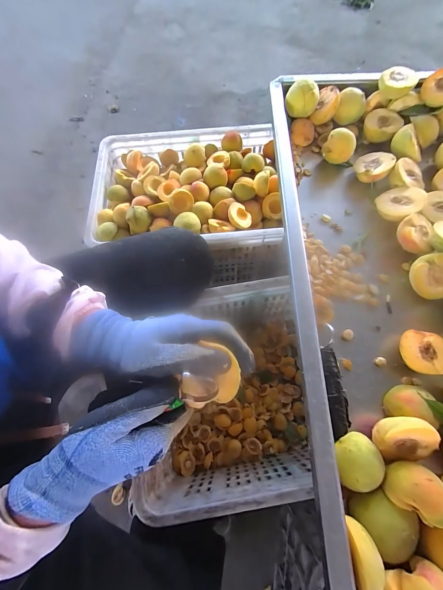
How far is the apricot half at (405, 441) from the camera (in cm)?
27.1
